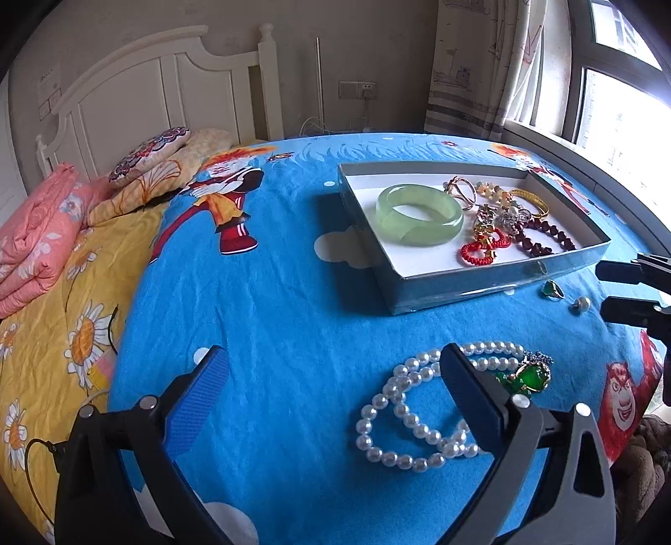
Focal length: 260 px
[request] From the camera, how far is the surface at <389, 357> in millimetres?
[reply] About 134 mm.
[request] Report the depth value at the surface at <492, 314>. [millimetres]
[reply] About 149 mm.
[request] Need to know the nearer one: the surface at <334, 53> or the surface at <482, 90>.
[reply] The surface at <482, 90>.
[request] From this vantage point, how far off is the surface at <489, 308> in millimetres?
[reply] About 153 mm.
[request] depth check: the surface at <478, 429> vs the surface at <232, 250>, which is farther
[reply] The surface at <232, 250>.
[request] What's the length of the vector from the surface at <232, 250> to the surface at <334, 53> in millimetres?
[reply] About 1110 mm.
